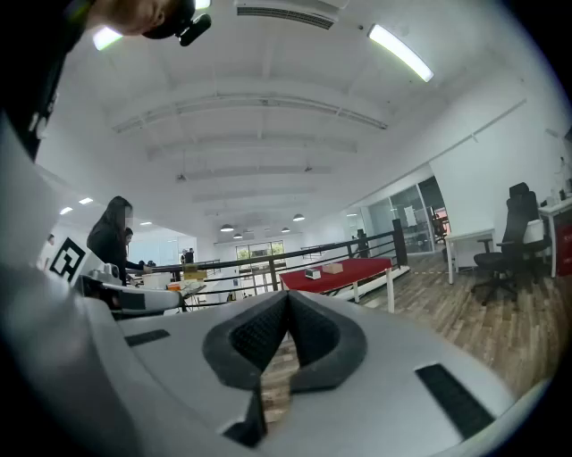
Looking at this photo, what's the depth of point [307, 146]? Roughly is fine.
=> It's roughly 323 centimeters from the lens.
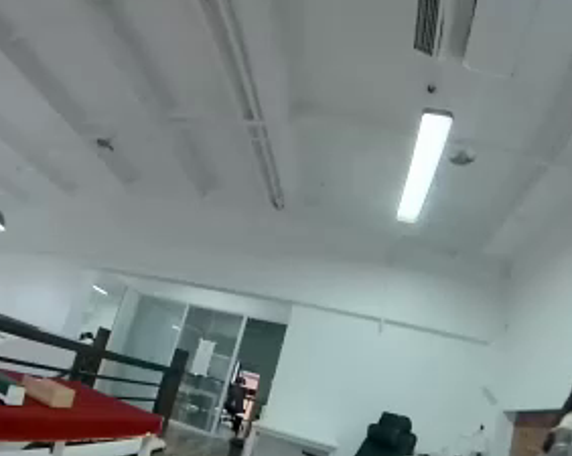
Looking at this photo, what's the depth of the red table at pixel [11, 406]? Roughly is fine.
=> It's roughly 69 centimeters from the lens.
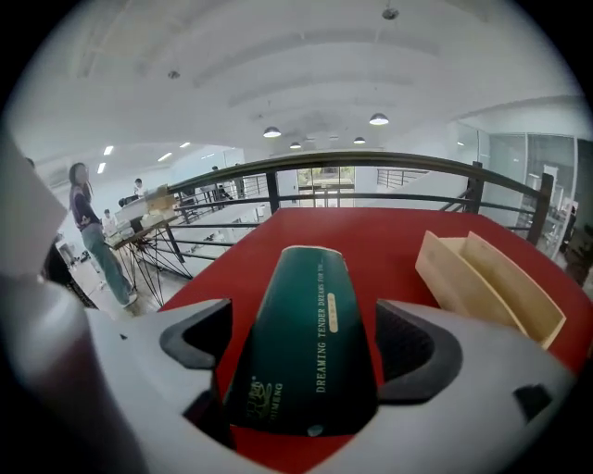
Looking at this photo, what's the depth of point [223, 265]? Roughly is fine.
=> It's roughly 31 centimeters from the lens.
